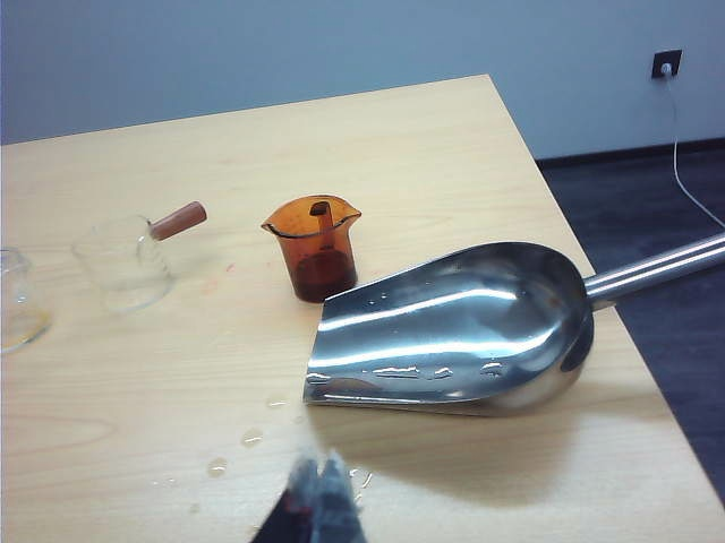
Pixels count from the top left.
### I need to know: is pixel (246, 212) nearer the camera than pixel (523, 55) is?
Yes.

### Which has the larger depth value, pixel (491, 154) or pixel (398, 447)? Reply in plain English.
Between pixel (491, 154) and pixel (398, 447), the object deeper in the scene is pixel (491, 154).

### What's the camera-distance offset of pixel (116, 217) beyond pixel (68, 365)? Give it in mm. Roughly is fine. Reply in plain English.
With pixel (68, 365) set to zero depth, pixel (116, 217) sits at 181mm.

### distance from pixel (523, 55) to pixel (68, 365)? Give it in mm. Roughly is fine. Reply in plain English.
The distance from pixel (523, 55) to pixel (68, 365) is 1766mm.

### Quick check: how far is pixel (37, 423) from pixel (398, 447)? Give it in mm. Roughly is fine. Reply in plain English.
Pixel (37, 423) and pixel (398, 447) are 229mm apart.

### pixel (37, 423) further than 200mm from cam
Yes.

